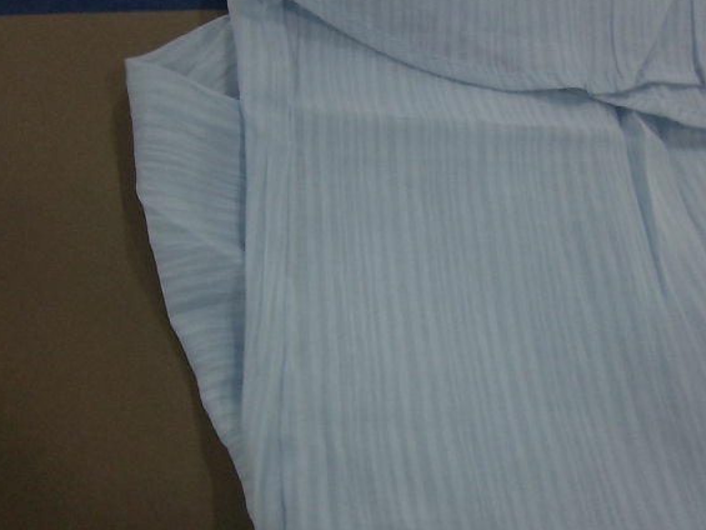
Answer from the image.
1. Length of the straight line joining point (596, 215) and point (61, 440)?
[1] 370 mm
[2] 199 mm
2
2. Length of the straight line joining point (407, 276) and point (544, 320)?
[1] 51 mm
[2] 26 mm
1
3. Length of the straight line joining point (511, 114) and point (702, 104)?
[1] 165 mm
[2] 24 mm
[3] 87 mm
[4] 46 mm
3
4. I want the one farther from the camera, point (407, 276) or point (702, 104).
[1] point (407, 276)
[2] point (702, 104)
2
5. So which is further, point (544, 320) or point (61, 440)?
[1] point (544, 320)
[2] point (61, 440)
1
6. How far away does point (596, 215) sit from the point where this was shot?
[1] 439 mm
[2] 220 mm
2
